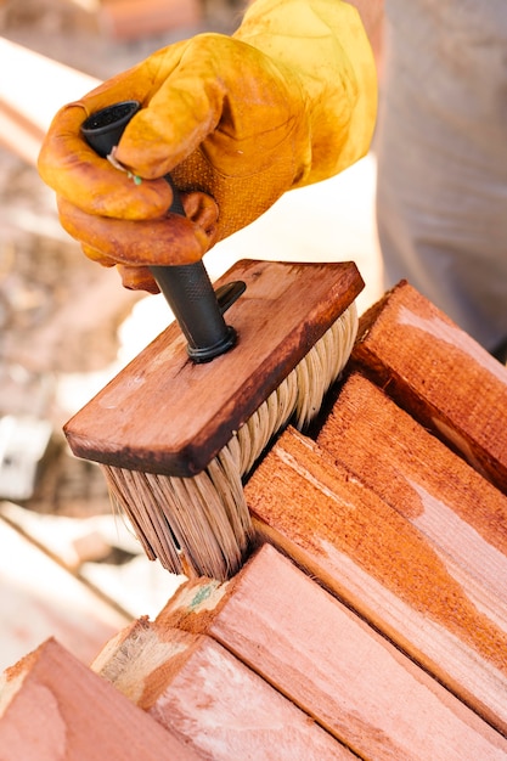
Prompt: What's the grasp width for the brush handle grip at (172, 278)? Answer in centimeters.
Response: 2.5 centimeters.

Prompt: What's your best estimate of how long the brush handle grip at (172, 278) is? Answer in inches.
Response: 5.1 inches.

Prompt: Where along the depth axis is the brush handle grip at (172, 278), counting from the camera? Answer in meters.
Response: 0.502 meters.

